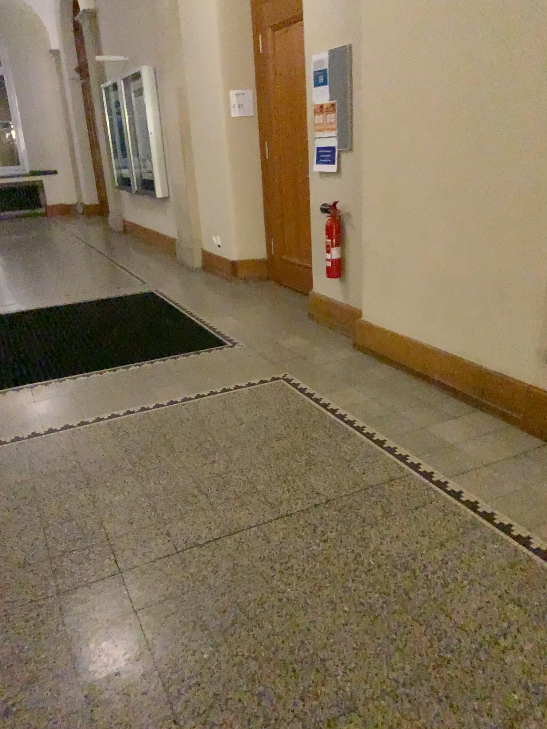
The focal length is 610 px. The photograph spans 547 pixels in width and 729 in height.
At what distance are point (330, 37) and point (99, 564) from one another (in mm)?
3370

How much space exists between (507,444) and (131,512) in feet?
5.36

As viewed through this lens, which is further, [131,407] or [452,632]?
[131,407]

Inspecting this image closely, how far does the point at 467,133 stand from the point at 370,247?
102 cm

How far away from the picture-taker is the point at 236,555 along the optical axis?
6.77ft

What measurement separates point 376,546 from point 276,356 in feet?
6.70

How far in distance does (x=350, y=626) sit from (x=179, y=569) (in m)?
0.60

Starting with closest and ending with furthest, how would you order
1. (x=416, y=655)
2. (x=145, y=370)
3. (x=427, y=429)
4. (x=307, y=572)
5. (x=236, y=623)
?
1. (x=416, y=655)
2. (x=236, y=623)
3. (x=307, y=572)
4. (x=427, y=429)
5. (x=145, y=370)

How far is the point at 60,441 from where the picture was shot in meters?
2.95

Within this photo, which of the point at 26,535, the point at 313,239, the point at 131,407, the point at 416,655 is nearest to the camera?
the point at 416,655

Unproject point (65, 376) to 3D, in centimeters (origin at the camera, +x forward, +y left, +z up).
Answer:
(383, 131, -12)

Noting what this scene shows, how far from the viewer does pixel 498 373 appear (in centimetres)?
291

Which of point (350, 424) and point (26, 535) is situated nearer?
point (26, 535)

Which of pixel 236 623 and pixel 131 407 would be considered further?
pixel 131 407

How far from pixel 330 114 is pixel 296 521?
2.80 meters

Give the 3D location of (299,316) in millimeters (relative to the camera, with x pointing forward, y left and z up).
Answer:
(4785, -212, 319)

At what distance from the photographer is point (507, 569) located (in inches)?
75.2

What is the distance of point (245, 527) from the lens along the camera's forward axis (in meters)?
2.22

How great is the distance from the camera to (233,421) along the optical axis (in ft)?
10.0

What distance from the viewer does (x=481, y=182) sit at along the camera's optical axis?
2750 millimetres

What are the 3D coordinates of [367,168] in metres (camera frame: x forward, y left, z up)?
(3.53, -0.55, 1.10)

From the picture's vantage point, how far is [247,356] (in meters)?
3.99

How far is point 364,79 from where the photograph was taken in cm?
339
